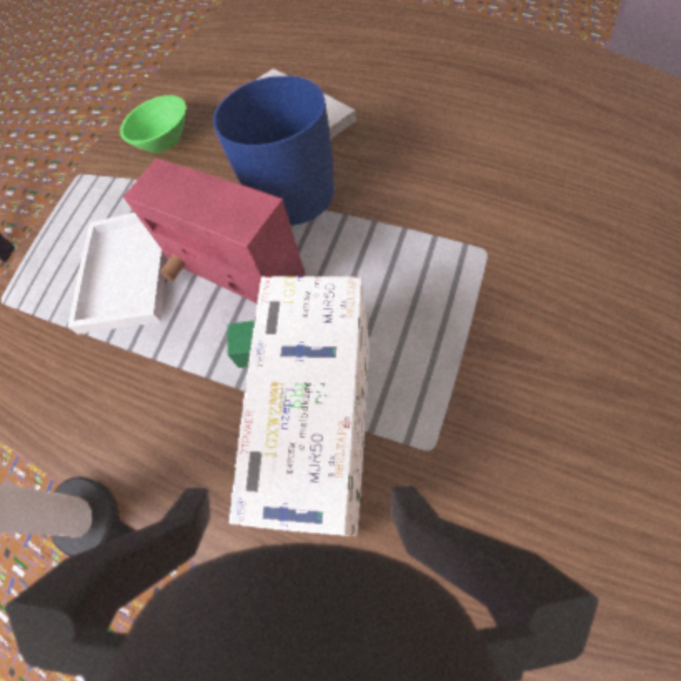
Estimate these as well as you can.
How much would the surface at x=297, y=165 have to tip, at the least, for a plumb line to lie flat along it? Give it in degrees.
~2°
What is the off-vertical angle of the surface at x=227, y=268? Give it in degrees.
~1°
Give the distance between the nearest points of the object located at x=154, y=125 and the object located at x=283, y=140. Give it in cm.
~14.7 centimeters
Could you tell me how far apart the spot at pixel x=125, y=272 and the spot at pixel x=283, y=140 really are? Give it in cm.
~27.8 centimeters
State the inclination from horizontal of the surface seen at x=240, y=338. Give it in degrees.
~0°
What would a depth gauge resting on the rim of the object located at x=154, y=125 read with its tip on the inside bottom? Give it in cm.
~4.1 centimeters
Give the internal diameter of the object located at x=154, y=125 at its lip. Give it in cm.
~9.9 centimeters
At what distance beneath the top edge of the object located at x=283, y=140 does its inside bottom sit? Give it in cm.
~13.6 centimeters
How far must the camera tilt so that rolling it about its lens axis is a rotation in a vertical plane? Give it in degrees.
~66°
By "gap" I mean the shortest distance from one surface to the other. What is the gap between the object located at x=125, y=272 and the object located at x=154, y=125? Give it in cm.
~11.4 centimeters
